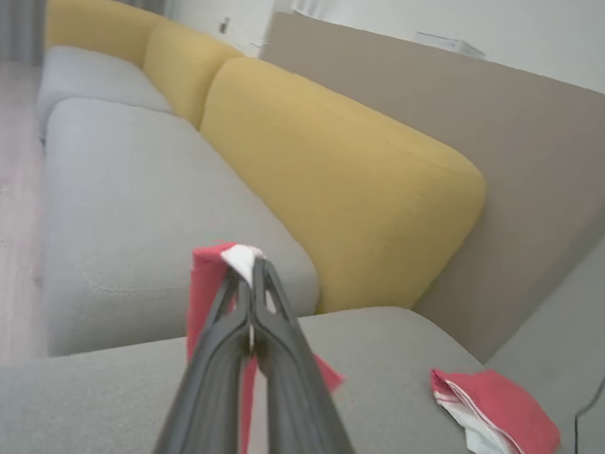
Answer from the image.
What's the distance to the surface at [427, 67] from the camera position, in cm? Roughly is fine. Approximately 107 centimeters.
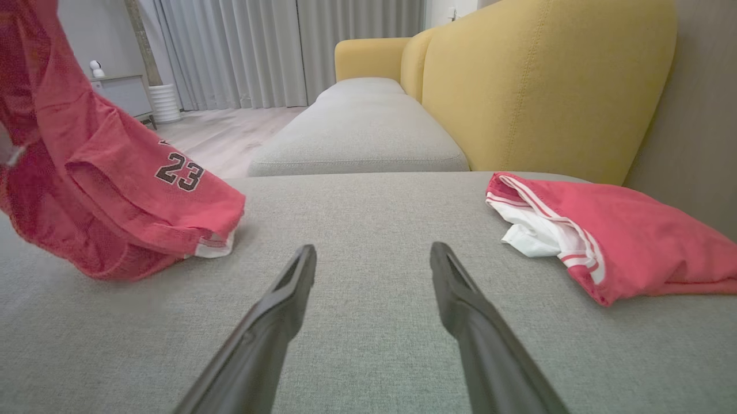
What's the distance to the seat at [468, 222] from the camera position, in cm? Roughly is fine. Approximately 32 centimeters.
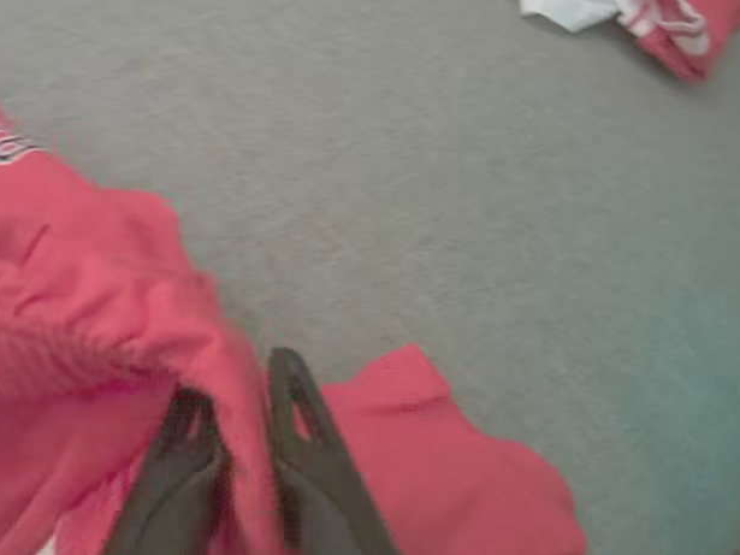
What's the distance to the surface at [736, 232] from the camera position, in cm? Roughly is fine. Approximately 32 centimeters.
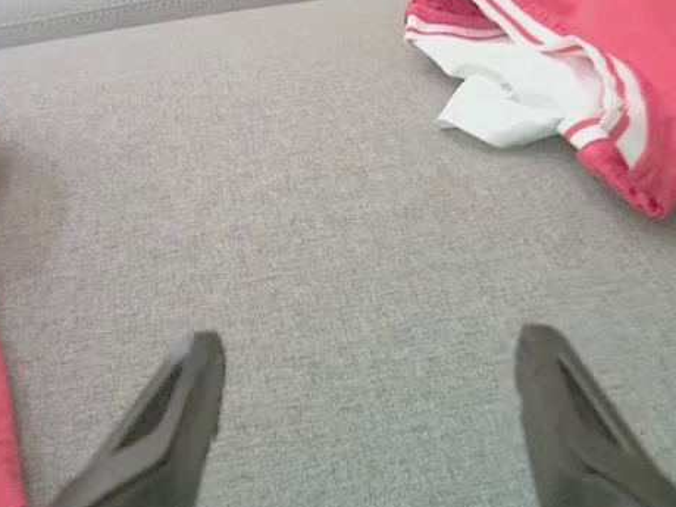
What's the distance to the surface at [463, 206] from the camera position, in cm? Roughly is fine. Approximately 26 centimeters.
